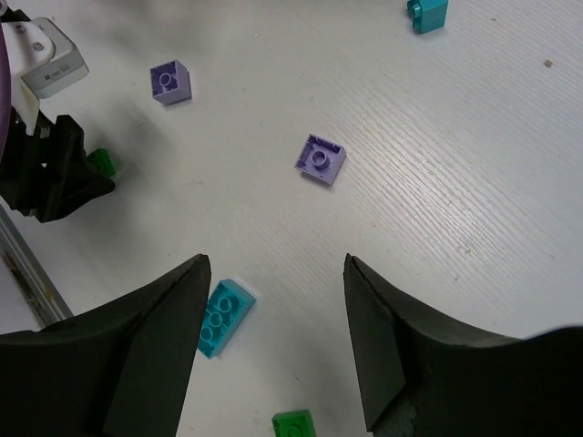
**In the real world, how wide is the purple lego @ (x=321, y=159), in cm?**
The purple lego @ (x=321, y=159): about 3.5 cm.

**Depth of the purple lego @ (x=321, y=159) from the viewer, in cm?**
The camera is 31.1 cm from the purple lego @ (x=321, y=159).

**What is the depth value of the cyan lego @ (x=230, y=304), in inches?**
It's about 12.7 in away.

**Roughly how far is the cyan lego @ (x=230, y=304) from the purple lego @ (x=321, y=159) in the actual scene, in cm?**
About 15.3 cm apart.

